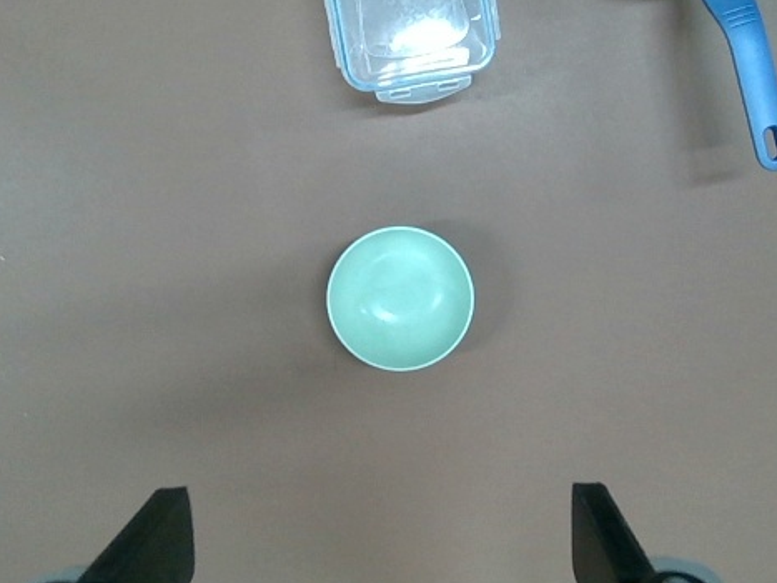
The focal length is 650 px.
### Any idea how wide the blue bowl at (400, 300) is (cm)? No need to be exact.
Roughly 14 cm.

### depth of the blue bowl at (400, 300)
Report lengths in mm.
624 mm from the camera.

